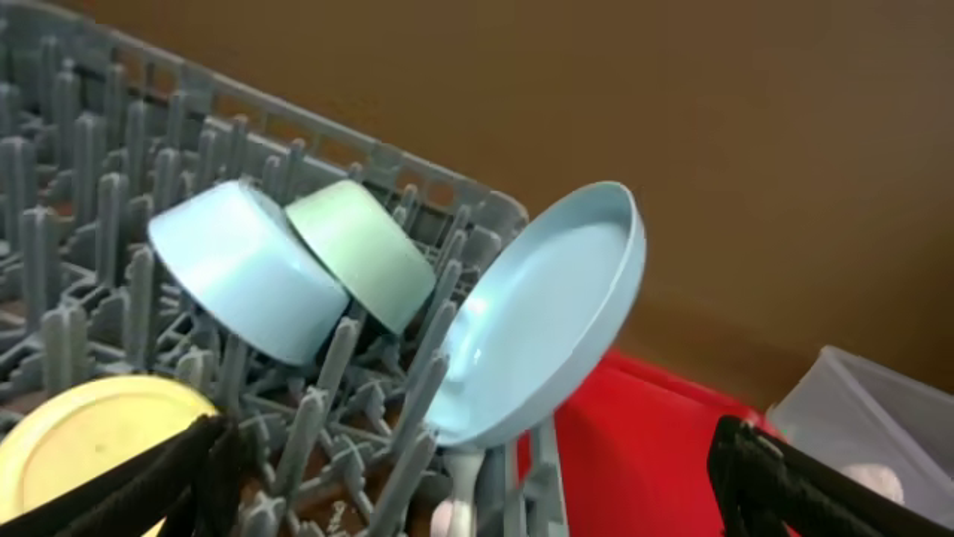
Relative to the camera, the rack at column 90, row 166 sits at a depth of 32.3 cm.
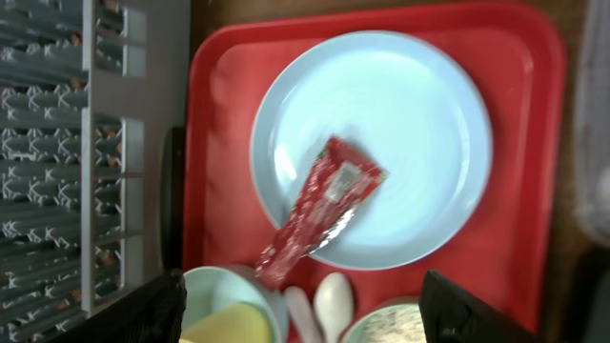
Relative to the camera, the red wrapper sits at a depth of 25.0 cm.
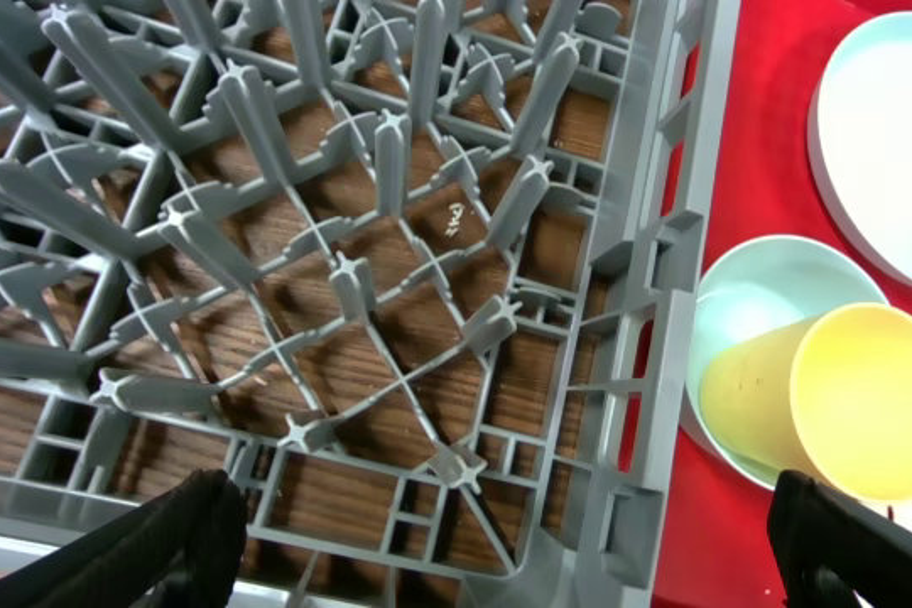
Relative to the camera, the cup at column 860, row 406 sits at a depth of 23.4 cm.
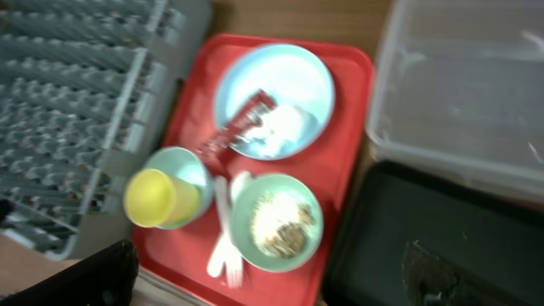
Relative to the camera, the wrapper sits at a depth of 41.1 cm.
